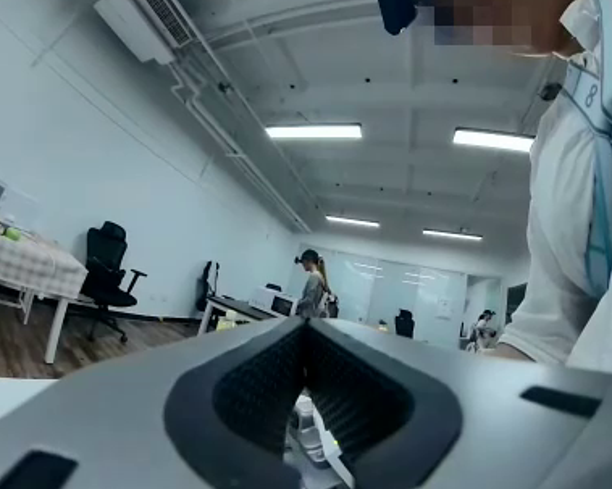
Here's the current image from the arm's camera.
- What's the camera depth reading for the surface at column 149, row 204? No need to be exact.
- 9ft from the camera.
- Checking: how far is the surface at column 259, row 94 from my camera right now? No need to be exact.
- The camera is 10ft from the surface at column 259, row 94.
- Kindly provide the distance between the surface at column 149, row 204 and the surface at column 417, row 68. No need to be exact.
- Roughly 12ft in a straight line.
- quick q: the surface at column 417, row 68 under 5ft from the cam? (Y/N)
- N
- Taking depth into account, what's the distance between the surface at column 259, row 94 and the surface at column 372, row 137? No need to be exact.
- Roughly 6ft.
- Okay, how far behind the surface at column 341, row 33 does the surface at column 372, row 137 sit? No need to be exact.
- Something like 5ft.
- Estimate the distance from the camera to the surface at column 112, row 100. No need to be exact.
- Its depth is about 6ft.
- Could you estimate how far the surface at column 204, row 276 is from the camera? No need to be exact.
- About 13ft from the camera.
